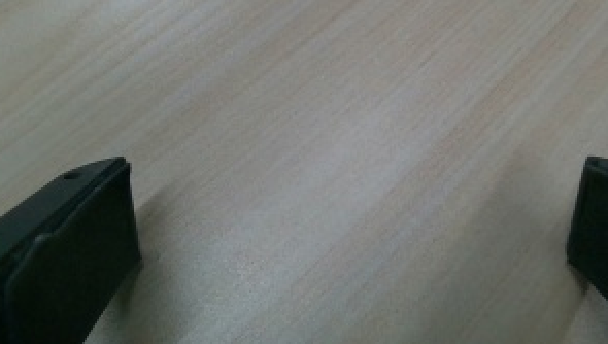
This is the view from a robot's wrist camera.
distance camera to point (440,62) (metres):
0.118
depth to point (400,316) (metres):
0.095
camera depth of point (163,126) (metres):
0.111
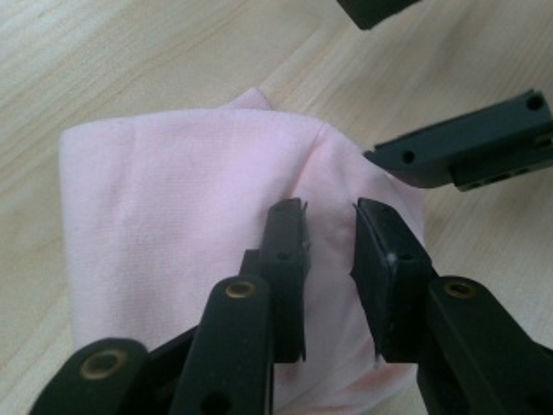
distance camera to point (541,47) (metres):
0.157
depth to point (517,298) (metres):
0.124
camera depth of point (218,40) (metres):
0.144
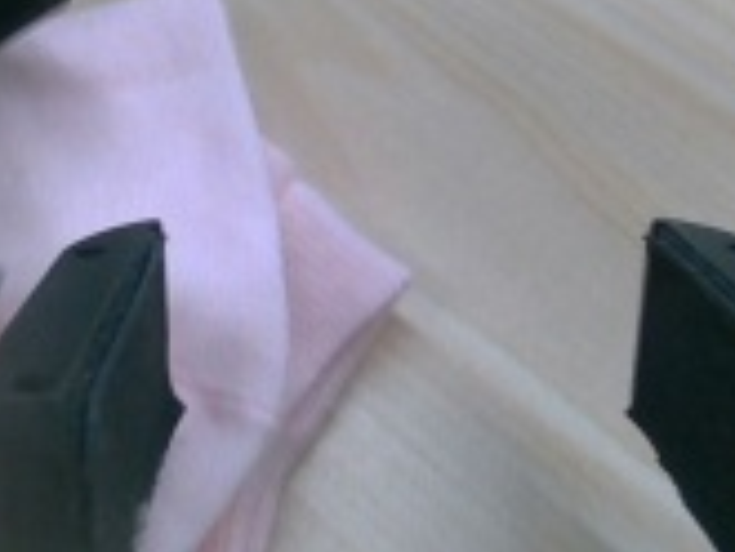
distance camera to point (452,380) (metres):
0.138
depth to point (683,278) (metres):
0.085
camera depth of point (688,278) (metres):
0.084
